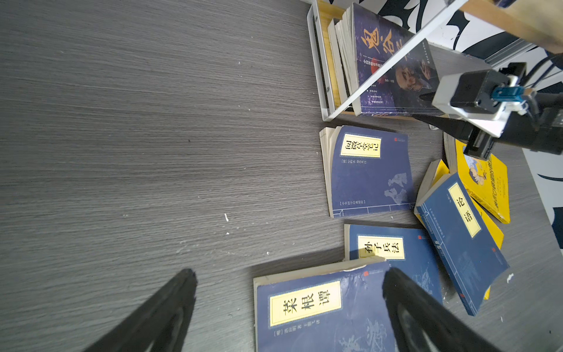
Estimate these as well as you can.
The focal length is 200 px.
With the camera unmoved, the horizontal direction the yellow cartoon book at 483,176 must move in to be centred is left.
For the navy book at 474,260 to end up where the dark blue portrait book at 368,177 is, the camera-frame move is 0.195m to the left, 0.138m up and 0.022m back.
The way the yellow cartoon book at 483,176 must go, vertically in the frame, to land at the navy book at 474,260 is down.
